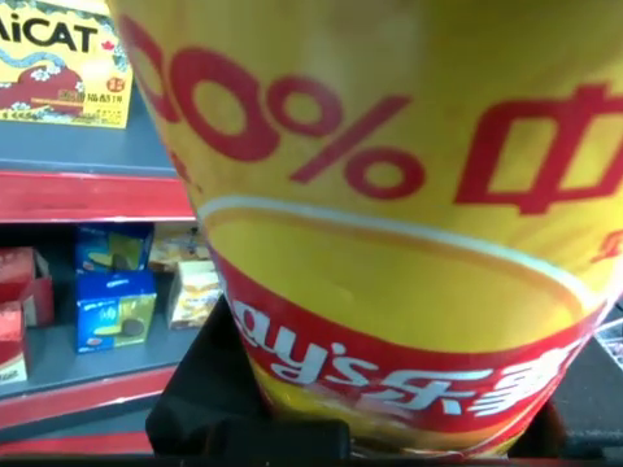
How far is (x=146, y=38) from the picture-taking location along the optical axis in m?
0.04

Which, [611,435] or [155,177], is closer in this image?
[611,435]

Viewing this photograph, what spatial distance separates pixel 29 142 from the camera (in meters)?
0.36

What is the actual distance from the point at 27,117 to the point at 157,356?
441 millimetres

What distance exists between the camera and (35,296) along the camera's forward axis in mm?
620

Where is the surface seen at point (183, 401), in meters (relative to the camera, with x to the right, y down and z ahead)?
(-0.023, 0.030, 0.079)

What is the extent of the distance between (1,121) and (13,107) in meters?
0.02

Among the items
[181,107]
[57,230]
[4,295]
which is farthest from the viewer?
[57,230]

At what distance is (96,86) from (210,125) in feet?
1.24

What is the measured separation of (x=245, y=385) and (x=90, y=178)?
0.33 meters

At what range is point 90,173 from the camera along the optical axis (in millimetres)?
361

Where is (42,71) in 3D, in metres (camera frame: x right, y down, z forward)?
(-0.202, -0.122, 0.341)

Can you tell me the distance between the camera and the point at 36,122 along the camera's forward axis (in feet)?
1.21

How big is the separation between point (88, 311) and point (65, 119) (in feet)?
0.98

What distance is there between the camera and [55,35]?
0.33 meters

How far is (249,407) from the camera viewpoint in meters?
0.08

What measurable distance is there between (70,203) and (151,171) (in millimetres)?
65

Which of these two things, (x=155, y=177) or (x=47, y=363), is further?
(x=47, y=363)

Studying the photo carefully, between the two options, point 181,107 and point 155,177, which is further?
point 155,177

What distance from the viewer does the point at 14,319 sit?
554 mm

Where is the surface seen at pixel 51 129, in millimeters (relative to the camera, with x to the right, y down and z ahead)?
(-213, -86, 371)

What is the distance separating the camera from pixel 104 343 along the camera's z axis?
0.65 metres

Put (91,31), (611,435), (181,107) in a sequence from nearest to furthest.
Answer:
(181,107) → (611,435) → (91,31)
